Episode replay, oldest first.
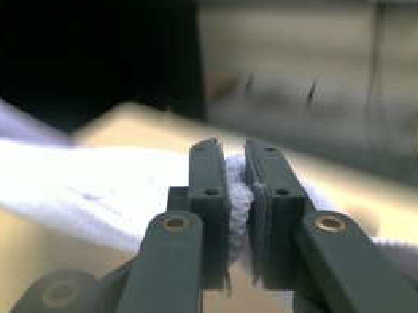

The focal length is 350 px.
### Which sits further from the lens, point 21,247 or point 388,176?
point 388,176

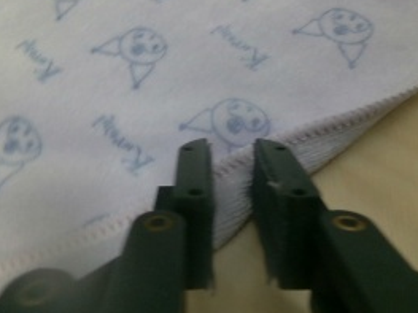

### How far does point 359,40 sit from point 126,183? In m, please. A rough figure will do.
0.1

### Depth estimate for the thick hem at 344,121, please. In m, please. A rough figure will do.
0.1

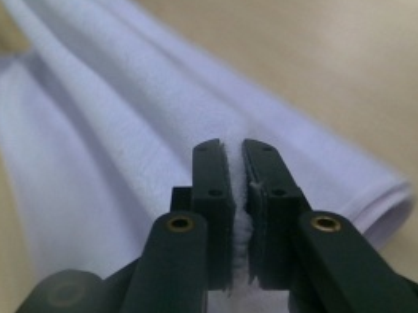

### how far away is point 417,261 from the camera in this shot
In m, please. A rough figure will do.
0.2

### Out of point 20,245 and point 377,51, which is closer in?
point 20,245

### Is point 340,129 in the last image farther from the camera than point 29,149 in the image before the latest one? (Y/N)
Y.

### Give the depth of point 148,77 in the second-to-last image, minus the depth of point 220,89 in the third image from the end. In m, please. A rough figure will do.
-2.0

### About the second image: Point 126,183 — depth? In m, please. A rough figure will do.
0.1

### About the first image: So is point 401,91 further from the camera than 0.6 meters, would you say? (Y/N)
Y.

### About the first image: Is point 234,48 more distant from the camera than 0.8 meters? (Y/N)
Y.

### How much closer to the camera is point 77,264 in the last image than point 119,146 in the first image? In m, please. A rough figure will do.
0.5

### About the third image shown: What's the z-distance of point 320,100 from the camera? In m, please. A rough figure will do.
0.3

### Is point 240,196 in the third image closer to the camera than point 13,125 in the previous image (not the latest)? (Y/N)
Y.

